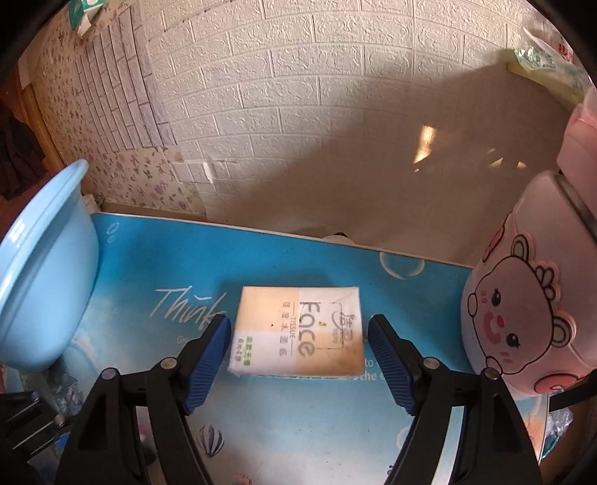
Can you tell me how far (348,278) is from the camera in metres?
0.143

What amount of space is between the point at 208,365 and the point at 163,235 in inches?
5.85

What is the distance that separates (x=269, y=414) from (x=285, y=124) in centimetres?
55.7

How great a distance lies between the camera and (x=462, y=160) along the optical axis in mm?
386

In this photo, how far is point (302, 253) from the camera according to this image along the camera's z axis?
0.159m

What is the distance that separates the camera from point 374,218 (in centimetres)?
62.6

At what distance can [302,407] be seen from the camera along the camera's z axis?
0.317 feet

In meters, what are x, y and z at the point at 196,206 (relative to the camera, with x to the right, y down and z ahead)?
(-0.431, -0.209, 0.879)

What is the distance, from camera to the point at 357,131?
444 millimetres

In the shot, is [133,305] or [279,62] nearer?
[133,305]

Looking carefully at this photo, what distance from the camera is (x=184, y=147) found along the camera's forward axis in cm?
63.4

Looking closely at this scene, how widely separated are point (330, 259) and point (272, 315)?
0.208 feet

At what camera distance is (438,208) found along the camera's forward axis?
51.3cm

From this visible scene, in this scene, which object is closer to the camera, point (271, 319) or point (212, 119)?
point (271, 319)

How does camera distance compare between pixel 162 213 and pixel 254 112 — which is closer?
pixel 254 112

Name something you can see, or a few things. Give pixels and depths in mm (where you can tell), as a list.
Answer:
- Face tissue pack (300, 330): 102 mm
- big pink bear-face bottle (522, 299)

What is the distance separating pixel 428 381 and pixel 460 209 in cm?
58.6

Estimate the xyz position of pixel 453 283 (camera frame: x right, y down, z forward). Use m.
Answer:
(0.108, 0.019, 0.132)
